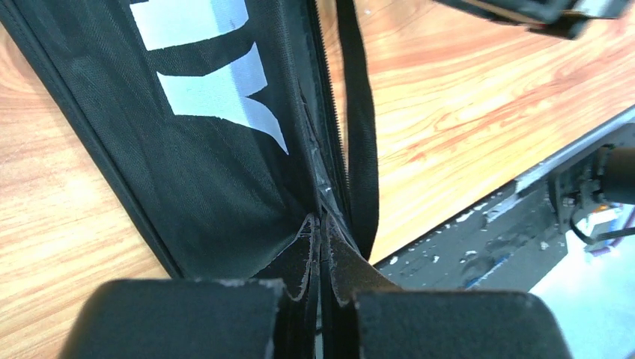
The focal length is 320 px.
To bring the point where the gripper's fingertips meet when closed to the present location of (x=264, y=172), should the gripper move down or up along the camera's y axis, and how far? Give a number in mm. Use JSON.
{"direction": "up", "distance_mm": 23}

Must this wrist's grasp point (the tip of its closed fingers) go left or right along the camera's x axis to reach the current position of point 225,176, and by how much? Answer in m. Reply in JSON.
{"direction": "left", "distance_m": 0.049}

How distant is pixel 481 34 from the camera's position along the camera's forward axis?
0.840ft

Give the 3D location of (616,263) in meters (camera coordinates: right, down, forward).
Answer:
(0.392, 0.108, 0.427)

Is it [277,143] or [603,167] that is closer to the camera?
[277,143]

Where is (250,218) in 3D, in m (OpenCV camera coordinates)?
(-0.039, 0.019, 0.174)

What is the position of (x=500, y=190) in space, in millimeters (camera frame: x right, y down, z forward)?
(160, 7, 290)

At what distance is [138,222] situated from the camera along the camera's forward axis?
14.8 cm

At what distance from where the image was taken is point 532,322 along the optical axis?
0.103ft

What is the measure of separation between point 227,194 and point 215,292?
0.140 metres

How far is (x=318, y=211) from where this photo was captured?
0.619ft

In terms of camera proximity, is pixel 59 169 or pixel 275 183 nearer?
pixel 59 169

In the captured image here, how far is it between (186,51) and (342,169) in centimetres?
10.4

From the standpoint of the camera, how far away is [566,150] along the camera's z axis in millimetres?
342

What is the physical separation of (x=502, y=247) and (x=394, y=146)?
161mm

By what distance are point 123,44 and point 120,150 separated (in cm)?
4.6

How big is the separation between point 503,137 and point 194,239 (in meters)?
0.265

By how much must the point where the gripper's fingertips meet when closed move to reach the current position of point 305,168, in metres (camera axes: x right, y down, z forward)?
(-0.009, -0.025, 0.034)

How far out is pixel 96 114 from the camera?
5.38 inches

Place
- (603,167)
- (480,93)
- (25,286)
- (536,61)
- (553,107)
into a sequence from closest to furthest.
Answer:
(25,286) → (480,93) → (536,61) → (553,107) → (603,167)

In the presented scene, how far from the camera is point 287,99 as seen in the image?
175 mm

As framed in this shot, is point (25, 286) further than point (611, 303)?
No

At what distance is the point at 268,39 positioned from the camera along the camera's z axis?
167 mm

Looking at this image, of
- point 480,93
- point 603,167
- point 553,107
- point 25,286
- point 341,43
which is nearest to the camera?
point 25,286

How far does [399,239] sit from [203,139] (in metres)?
0.151

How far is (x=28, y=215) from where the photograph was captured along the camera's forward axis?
0.131 meters

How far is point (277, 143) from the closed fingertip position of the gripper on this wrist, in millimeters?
54
